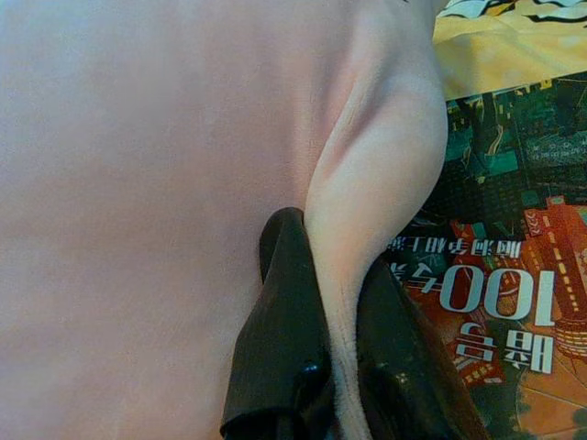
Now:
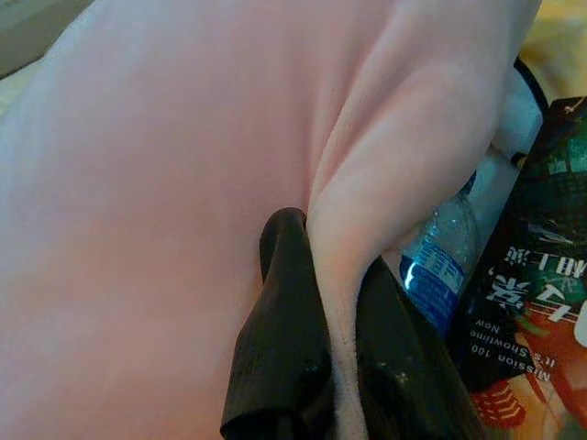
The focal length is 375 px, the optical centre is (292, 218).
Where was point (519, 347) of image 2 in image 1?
hidden
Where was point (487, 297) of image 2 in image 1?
hidden
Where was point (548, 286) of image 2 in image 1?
[420, 264]
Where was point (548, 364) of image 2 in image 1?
hidden
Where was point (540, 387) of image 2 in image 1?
hidden
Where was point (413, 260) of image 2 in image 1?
hidden
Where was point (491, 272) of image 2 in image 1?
hidden
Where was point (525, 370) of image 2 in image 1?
hidden
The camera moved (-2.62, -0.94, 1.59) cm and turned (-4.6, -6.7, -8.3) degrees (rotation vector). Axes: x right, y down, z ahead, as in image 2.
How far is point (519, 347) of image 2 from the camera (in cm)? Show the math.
In image 1: hidden, so can't triangulate
Depth by eye ~ 13.7 cm
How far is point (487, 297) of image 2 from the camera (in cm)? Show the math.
In image 1: hidden, so can't triangulate
Depth by eye ~ 15.3 cm
